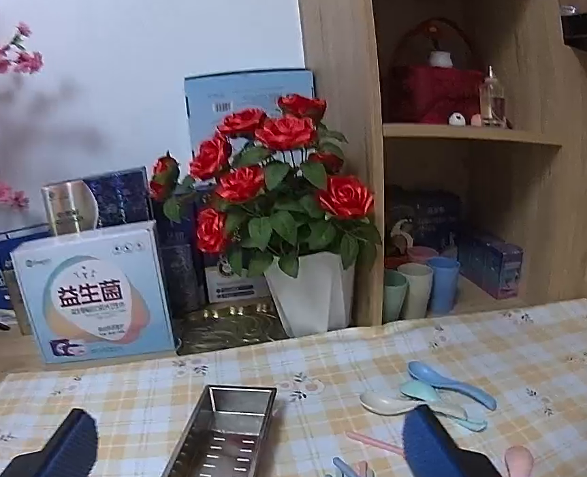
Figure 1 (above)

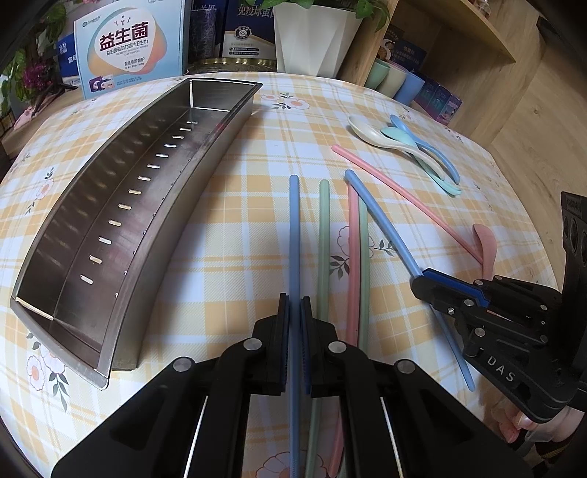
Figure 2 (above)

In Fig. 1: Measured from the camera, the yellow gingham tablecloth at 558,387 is five hundred twenty-four millimetres away.
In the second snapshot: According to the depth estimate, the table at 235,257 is one hundred forty millimetres from the camera.
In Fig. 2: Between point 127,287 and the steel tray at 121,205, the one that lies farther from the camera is the steel tray at 121,205.
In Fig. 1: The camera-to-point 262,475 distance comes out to four hundred seventeen millimetres.
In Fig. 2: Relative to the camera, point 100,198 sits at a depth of one hundred twenty-seven millimetres.
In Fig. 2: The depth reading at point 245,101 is one hundred seventy-seven millimetres.
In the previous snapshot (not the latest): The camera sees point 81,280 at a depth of six hundred seventy-one millimetres.
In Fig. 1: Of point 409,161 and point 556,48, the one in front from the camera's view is point 556,48.
